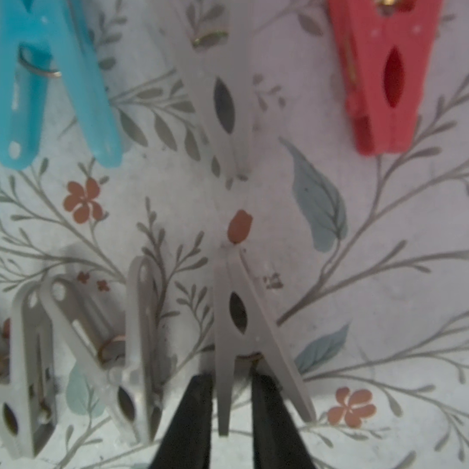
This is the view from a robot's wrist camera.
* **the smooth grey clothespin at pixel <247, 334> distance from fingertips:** 3 cm
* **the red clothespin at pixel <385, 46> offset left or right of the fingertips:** 3 cm right
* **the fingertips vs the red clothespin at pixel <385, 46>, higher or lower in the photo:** lower
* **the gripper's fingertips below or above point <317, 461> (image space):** above
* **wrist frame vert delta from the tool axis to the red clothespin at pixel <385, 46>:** 9 cm up
